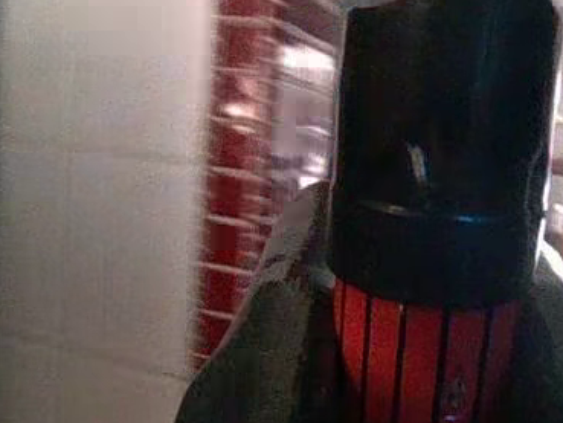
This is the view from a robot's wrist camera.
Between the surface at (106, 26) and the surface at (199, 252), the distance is 9.9 in.
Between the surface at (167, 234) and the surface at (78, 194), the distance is 5.2 in.
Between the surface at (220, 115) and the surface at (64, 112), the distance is 7.9 in.
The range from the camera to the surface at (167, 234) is 25.6 in.
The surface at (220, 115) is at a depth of 24.1 in.
